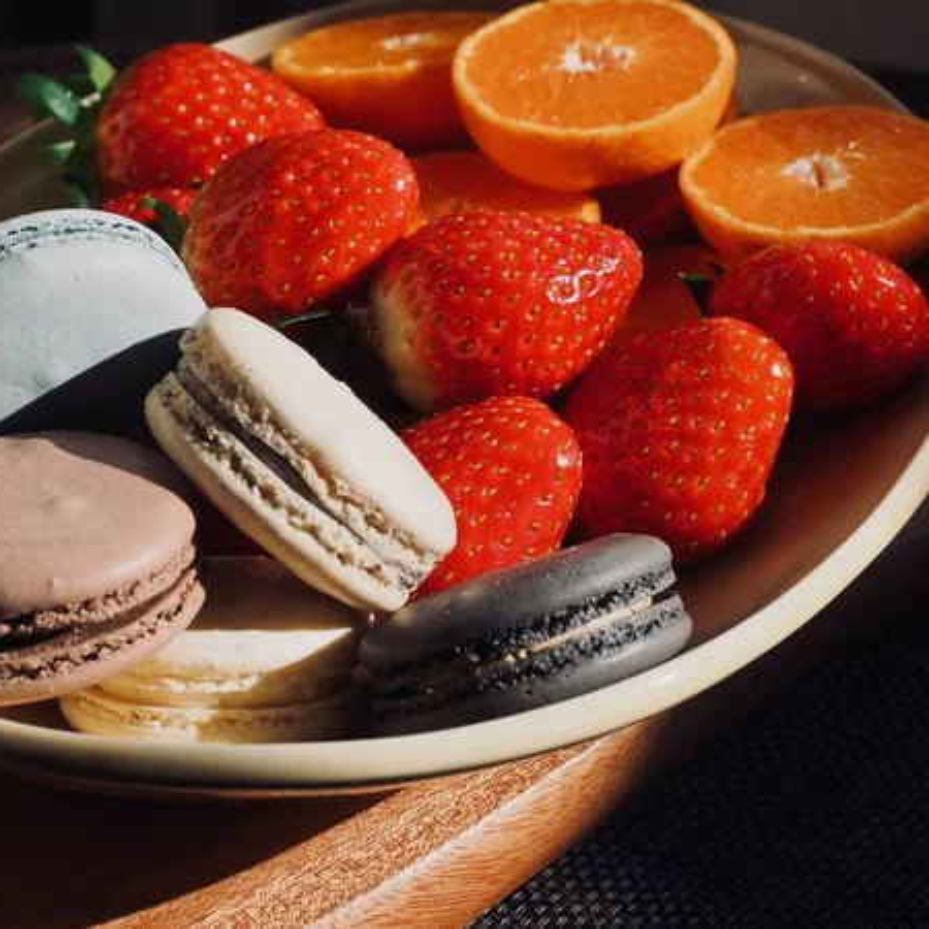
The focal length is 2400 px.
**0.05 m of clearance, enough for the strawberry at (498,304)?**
yes

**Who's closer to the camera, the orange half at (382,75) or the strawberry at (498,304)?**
I'd say the strawberry.

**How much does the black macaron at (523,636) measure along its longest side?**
It's about 0.042 m long.

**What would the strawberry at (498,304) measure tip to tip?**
About 0.043 m.

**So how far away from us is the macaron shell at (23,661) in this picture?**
About 0.308 m.

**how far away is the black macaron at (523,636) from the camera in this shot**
Estimated at 0.311 m.

